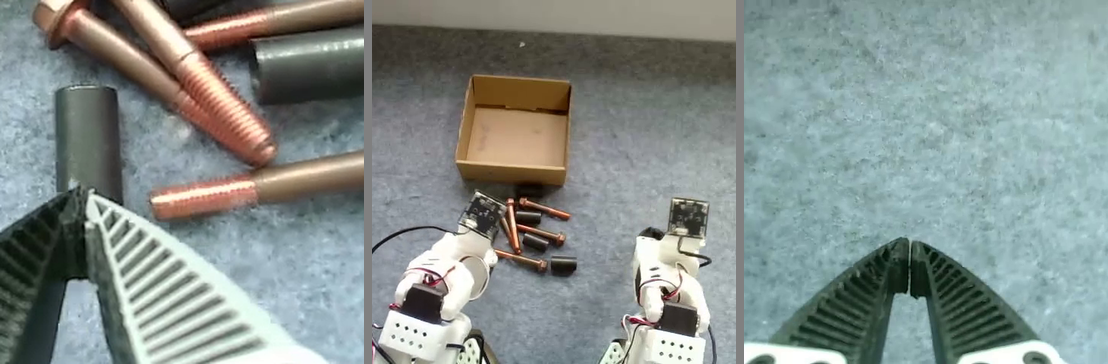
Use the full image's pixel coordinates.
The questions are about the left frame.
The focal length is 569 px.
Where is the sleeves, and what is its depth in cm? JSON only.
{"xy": [322, 62], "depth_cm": 14.3}
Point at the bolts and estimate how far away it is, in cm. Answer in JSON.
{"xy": [171, 41], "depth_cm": 15.0}
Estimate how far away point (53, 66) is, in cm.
16.8
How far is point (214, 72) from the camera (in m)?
0.148
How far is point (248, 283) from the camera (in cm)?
15.1
